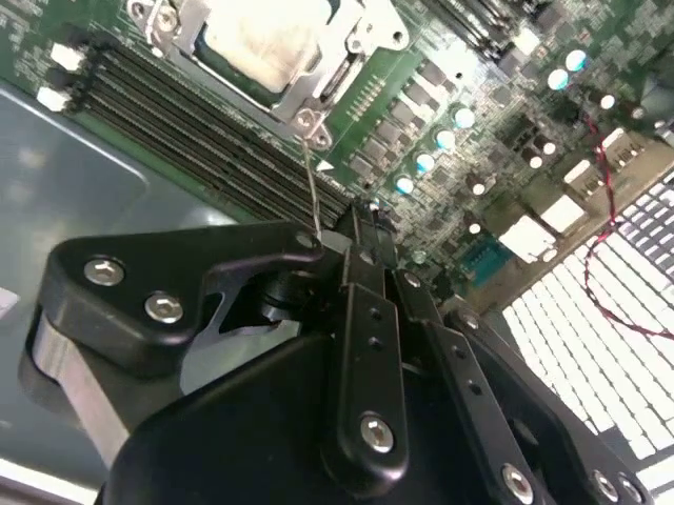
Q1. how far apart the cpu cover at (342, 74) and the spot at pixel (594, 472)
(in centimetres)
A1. 16.4 centimeters.

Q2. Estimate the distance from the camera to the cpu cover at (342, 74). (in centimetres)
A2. 18.1 centimeters.

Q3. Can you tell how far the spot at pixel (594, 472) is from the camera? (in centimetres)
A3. 7.8 centimeters.

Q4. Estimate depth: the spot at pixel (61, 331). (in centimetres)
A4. 6.8 centimeters.

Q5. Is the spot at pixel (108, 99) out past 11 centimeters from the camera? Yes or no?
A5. Yes.

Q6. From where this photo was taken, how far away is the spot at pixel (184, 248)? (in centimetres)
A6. 8.5 centimeters.

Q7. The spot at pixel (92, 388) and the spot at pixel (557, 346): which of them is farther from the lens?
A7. The spot at pixel (557, 346).

